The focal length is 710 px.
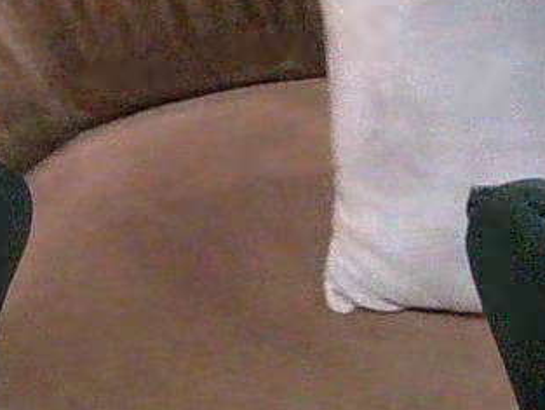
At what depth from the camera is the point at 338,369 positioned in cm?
52.5

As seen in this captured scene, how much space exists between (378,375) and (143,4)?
1.291ft

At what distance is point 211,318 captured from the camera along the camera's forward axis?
55.5cm

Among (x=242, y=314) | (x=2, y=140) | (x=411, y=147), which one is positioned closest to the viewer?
(x=411, y=147)

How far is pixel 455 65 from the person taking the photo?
44.4 centimetres

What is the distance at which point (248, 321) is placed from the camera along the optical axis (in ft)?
1.81

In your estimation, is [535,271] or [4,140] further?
[4,140]

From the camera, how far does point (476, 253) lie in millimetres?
106

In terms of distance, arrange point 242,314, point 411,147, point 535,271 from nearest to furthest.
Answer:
point 535,271 < point 411,147 < point 242,314

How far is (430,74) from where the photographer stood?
0.45 metres

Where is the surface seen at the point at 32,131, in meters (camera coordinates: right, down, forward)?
(-0.246, -0.074, 0.701)

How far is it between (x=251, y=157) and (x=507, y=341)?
0.58 metres

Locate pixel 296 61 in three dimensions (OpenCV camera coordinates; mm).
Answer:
(25, -147, 729)

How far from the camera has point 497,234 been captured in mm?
99

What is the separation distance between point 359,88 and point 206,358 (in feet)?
0.74

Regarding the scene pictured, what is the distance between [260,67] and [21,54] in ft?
0.79

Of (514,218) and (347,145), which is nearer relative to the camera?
(514,218)

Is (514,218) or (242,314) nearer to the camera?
(514,218)

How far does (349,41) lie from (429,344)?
0.735 feet

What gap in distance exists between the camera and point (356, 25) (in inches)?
18.33

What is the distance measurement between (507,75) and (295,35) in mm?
303

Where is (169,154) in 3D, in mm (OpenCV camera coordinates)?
(-101, -49, 691)

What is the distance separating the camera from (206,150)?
687mm
